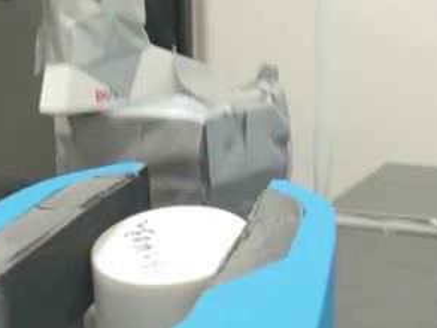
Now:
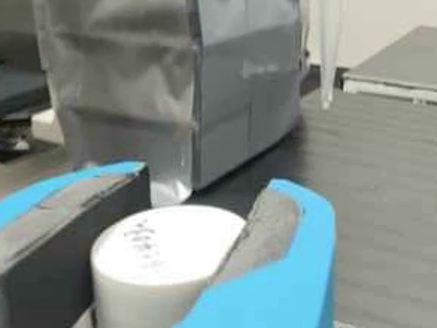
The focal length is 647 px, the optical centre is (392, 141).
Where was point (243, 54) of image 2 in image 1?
[242, 193]
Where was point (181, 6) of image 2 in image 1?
[194, 155]
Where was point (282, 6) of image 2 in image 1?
[273, 152]
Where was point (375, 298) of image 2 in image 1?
out of view
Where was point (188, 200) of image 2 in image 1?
hidden
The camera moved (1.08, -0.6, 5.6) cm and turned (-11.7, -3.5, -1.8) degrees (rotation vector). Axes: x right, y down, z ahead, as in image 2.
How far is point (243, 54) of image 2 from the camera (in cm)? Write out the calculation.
Match in image 1: (242, 193)
Lens distortion: small
Corrected for the turn = (242, 193) rotated by (11.7, 3.5, 1.8) degrees = (283, 56)
Shift in x = 283 − 243 = 40 px
Pixels from centre = 283 − 392 = -109 px
Depth = (focal length × move right − pixels from centre × move ahead) / shift = (647 × 1.08 − (-109) × 5.6) / 40 = (698.76 − (-610.4)) / 40 = 1309.16 / 40 = 32.7 cm
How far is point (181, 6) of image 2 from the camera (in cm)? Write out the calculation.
Match in image 1: (194, 155)
Lens distortion: small
Corrected for the turn = (194, 155) rotated by (11.7, 3.5, 1.8) degrees = (235, 17)
Shift in x = 235 − 181 = 54 px
Pixels from centre = 235 − 392 = -157 px
Depth = (focal length × move right − pixels from centre × move ahead) / shift = (647 × 1.08 − (-157) × 5.6) / 54 = (698.76 − (-879.2)) / 54 = 1577.96 / 54 = 29.2 cm
